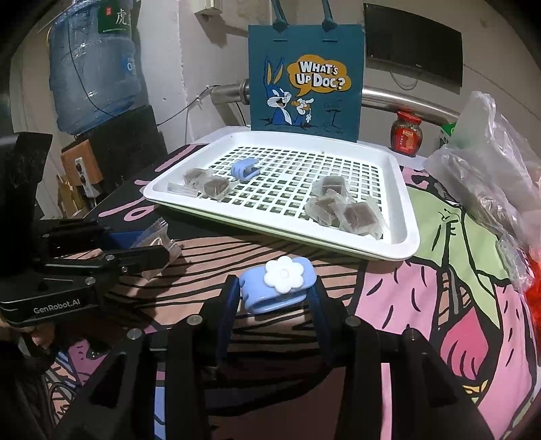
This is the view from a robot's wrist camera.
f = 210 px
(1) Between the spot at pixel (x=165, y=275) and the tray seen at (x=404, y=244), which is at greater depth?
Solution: the spot at pixel (x=165, y=275)
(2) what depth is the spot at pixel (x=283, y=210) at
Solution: 22.0 cm
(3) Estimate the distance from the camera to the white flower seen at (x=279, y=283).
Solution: 10.3 cm
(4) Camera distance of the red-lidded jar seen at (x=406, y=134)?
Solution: 37.1 cm
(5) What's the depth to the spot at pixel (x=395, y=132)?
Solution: 38.9 cm
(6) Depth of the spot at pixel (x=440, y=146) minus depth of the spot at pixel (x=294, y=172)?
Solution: 6.0 cm
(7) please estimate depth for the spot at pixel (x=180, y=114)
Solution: 47.2 cm
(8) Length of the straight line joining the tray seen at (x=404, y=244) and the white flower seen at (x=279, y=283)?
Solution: 11.4 cm
